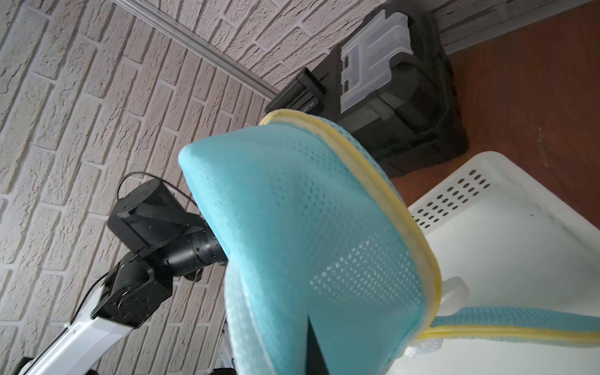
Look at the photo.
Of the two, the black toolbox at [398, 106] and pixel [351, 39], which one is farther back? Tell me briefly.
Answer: That's pixel [351, 39].
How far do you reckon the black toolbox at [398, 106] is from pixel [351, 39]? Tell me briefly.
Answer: Roughly 16.4 centimetres in a straight line.
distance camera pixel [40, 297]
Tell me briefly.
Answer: The depth is 52.2 centimetres.
